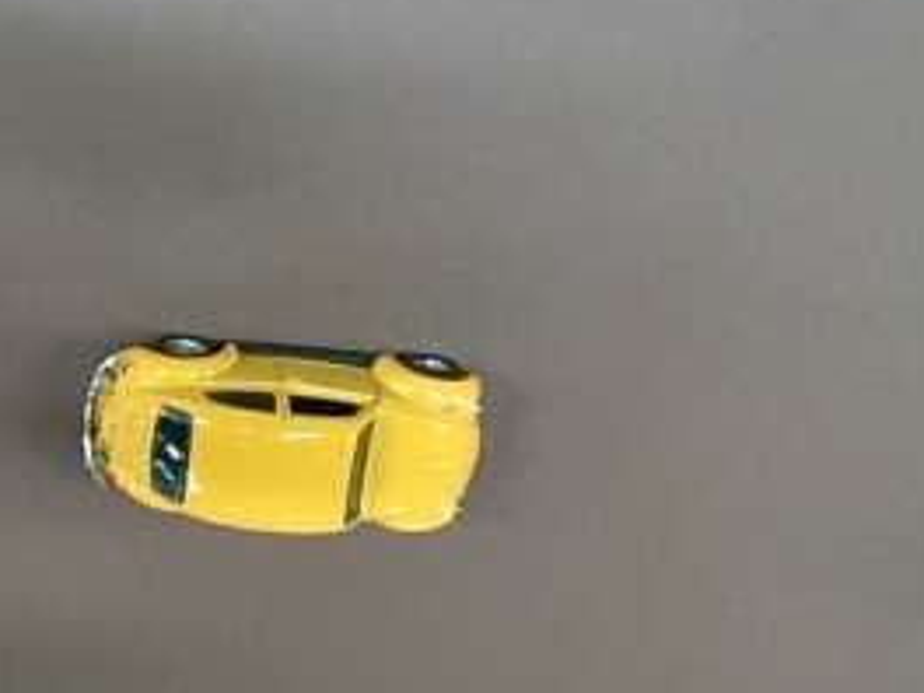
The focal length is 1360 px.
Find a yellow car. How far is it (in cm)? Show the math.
Pixel: (278, 439)
Edges: (84, 423), (478, 452)
Apparent span = sqrt((478 - 84)^2 + (452 - 423)^2) = 395 px
Physical span: about 10.8 cm
Distance = focal length * physical span / apparent span = 1360 * 10.8 / 395 = 37.2 cm
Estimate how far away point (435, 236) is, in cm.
37.5
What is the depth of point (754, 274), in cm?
38.7
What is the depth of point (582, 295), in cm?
38.4
